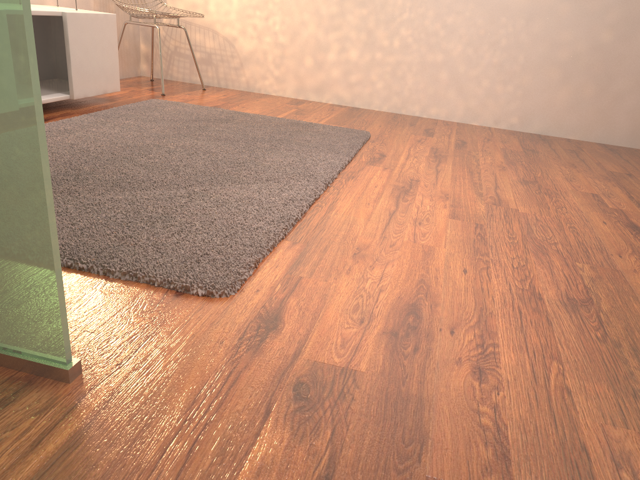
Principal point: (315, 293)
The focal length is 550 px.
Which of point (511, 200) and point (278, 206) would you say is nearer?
point (278, 206)

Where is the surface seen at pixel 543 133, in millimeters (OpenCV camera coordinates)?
(1495, -1052, 3624)

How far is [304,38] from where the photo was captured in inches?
147

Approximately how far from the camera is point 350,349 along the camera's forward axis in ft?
3.51

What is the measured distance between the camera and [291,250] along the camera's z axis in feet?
4.81

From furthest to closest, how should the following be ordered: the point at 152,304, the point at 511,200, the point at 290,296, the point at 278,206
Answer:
the point at 511,200, the point at 278,206, the point at 290,296, the point at 152,304

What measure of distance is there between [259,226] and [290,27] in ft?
8.89

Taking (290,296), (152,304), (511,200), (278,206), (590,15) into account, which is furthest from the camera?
(590,15)

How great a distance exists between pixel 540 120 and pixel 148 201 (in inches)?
114

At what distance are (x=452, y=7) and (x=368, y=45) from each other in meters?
0.56

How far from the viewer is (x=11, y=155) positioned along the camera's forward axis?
2.44ft

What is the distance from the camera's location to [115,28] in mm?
2948

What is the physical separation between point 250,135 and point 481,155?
1.18 meters

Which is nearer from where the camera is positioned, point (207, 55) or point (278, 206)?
point (278, 206)

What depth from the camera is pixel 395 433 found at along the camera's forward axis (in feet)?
2.84

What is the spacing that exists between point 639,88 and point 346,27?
6.14 ft

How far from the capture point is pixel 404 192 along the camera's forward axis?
2078mm

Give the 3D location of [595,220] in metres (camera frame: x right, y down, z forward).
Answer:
(1.02, -0.26, 2.01)

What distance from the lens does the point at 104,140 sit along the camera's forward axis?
7.30 ft

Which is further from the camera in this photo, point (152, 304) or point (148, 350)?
point (152, 304)

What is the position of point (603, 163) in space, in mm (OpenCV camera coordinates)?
(1555, -704, 2984)

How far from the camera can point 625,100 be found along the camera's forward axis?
3.43m

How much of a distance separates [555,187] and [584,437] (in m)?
1.74
